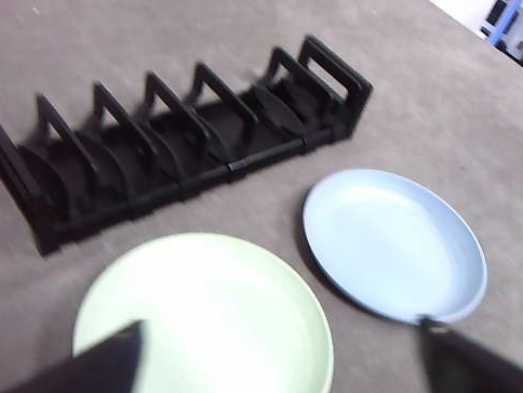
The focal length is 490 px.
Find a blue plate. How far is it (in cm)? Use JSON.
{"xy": [385, 238], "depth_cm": 53.9}
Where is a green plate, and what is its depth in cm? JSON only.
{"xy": [236, 371], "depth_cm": 39.4}
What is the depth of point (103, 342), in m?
0.114
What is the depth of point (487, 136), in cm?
73.3
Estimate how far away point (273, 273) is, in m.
0.448
